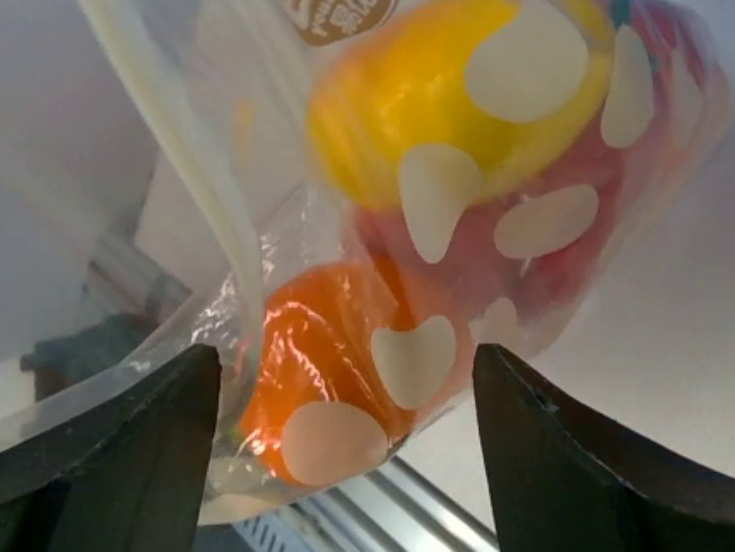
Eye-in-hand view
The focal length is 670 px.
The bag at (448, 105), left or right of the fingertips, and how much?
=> 2.3cm to the right.
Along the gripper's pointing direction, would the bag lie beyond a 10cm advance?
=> Nope.
